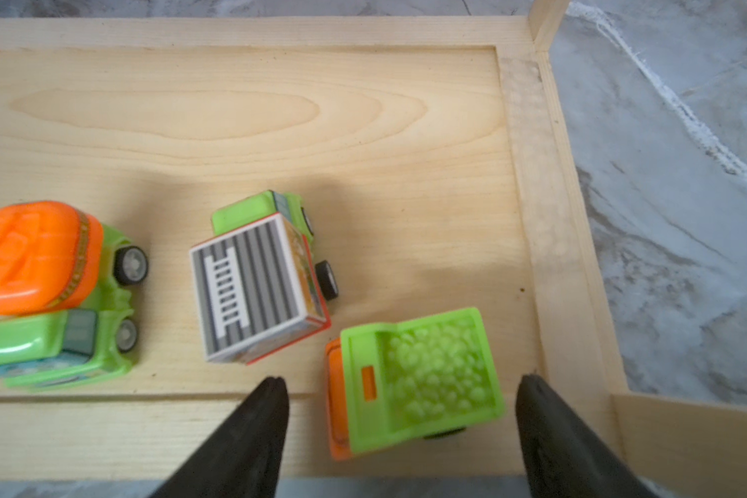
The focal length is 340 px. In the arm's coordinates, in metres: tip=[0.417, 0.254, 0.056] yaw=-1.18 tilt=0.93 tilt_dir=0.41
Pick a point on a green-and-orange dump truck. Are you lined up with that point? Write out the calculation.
Green-and-orange dump truck: pixel (413, 382)
Going straight down, the gripper lands at: (406, 393)
Offset right in the image ≈ 0.002 m
Offset up in the image ≈ 0.002 m
Image right, in the arm's axes = (cos(yaw), sin(yaw)) = (cos(-1.18), sin(-1.18)) = (0.381, -0.925)
Image up, in the arm's axes = (-sin(yaw), cos(yaw)) = (0.925, 0.381)
Move = offset right · image right + offset up · image up = 0.002 · (0.381, -0.925) + 0.002 · (0.925, 0.381) = (0.003, -0.001) m
Target = tip + move = (0.417, 0.254) + (0.003, -0.001) = (0.420, 0.253) m
Distance to move = √(0.003² + (-0.001)²) = 0.003 m
Lined up (within 0.02 m)? 0.003 < 0.02, so yes
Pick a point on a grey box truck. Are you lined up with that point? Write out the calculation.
Grey box truck: pixel (258, 282)
Going straight down, the gripper lands at: (406, 393)
Offset right in the image ≈ -0.039 m
Offset up in the image ≈ 0.025 m
Image right, in the arm's axes = (cos(yaw), sin(yaw)) = (cos(-1.18), sin(-1.18)) = (0.381, -0.925)
Image up, in the arm's axes = (-sin(yaw), cos(yaw)) = (0.925, 0.381)
Move = offset right · image right + offset up · image up = -0.039 · (0.381, -0.925) + 0.025 · (0.925, 0.381) = (0.008, 0.046) m
Target = tip + move = (0.417, 0.254) + (0.008, 0.046) = (0.425, 0.300) m
Distance to move = √(0.008² + 0.046²) = 0.047 m
Lined up (within 0.02 m)? 0.047 ≥ 0.02, so no
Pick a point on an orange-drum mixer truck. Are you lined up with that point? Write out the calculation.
Orange-drum mixer truck: pixel (46, 288)
Going straight down, the gripper lands at: (406, 393)
Offset right in the image ≈ -0.096 m
Offset up in the image ≈ 0.023 m
Image right, in the arm's axes = (cos(yaw), sin(yaw)) = (cos(-1.18), sin(-1.18)) = (0.381, -0.925)
Image up, in the arm's axes = (-sin(yaw), cos(yaw)) = (0.925, 0.381)
Move = offset right · image right + offset up · image up = -0.096 · (0.381, -0.925) + 0.023 · (0.925, 0.381) = (-0.015, 0.098) m
Target = tip + move = (0.417, 0.254) + (-0.015, 0.098) = (0.402, 0.352) m
Distance to move = √((-0.015)² + 0.098²) = 0.099 m
Lined up (within 0.02 m)? 0.099 ≥ 0.02, so no
